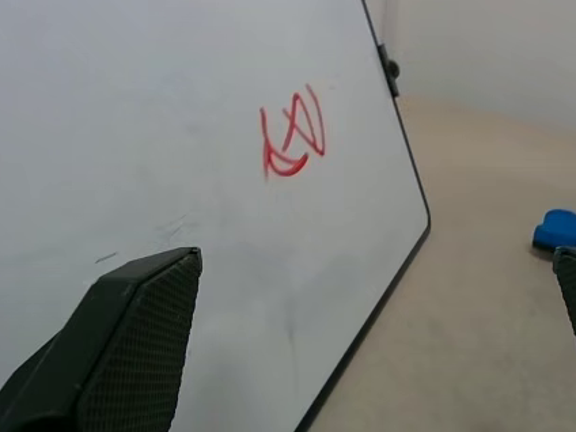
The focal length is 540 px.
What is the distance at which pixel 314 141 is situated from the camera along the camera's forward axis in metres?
0.22

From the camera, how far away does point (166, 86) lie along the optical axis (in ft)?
0.51

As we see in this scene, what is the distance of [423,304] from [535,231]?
98mm

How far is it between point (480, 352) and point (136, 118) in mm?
171

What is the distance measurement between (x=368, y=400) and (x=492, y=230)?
185 mm

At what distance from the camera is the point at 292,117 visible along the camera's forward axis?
20.9cm

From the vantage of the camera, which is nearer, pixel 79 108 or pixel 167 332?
pixel 167 332

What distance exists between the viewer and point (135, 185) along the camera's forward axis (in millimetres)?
139

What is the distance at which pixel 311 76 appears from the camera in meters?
0.23

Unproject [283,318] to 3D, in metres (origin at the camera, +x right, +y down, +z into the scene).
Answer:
(-0.001, 0.035, 0.184)

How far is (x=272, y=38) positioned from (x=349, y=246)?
92 mm

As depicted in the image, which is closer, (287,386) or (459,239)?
(287,386)

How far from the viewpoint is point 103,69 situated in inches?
5.38

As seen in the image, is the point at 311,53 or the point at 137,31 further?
the point at 311,53

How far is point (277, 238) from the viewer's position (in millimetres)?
188

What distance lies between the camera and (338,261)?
0.733 feet

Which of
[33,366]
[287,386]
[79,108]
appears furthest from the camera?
[287,386]

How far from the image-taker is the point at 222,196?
16.7 cm

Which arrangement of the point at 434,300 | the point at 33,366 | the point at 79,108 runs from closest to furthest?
the point at 33,366, the point at 79,108, the point at 434,300

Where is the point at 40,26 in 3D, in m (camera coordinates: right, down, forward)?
(-0.055, -0.043, 0.123)

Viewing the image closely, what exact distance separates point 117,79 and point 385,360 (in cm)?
15.1

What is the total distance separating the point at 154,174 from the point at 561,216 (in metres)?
0.26

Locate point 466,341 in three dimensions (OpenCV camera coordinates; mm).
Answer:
(80, 56, 234)
